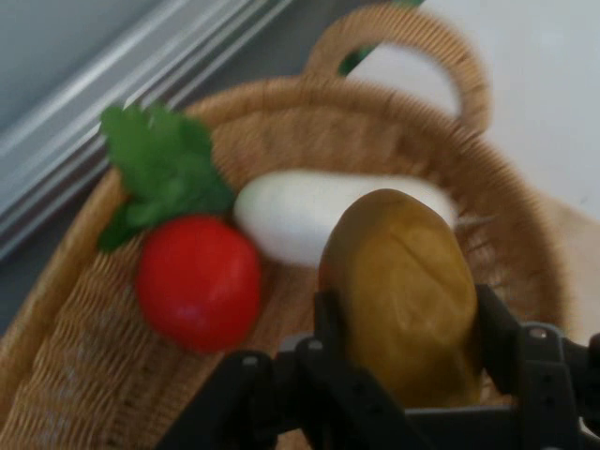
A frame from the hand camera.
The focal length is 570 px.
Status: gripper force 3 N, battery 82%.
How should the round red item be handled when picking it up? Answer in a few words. Grip it gently without squeezing.
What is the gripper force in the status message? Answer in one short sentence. The gripper force is 3 N.
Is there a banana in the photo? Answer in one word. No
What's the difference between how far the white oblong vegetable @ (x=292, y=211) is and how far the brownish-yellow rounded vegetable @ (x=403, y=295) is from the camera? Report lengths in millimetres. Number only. 149
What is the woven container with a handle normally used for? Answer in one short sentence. It is normally used for holding and carrying things.
